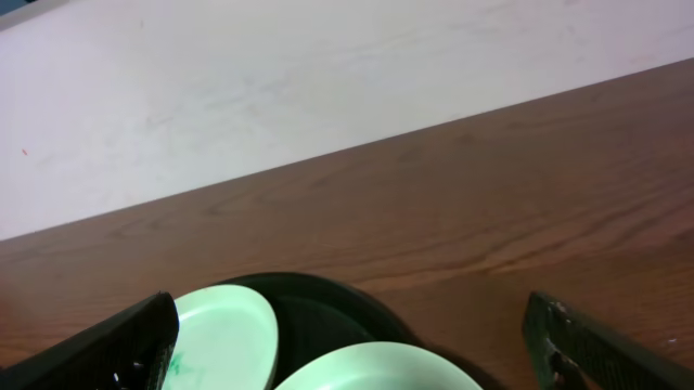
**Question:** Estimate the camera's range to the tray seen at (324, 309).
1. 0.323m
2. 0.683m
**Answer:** 1. 0.323m

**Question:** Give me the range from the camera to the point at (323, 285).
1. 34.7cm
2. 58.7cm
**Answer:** 1. 34.7cm

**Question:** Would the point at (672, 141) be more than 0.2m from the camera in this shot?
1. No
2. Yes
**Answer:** 2. Yes

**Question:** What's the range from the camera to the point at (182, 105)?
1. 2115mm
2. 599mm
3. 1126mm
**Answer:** 2. 599mm

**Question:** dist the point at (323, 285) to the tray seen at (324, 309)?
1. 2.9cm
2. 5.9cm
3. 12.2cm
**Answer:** 1. 2.9cm

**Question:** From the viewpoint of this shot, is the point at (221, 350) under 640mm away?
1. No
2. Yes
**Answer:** 2. Yes

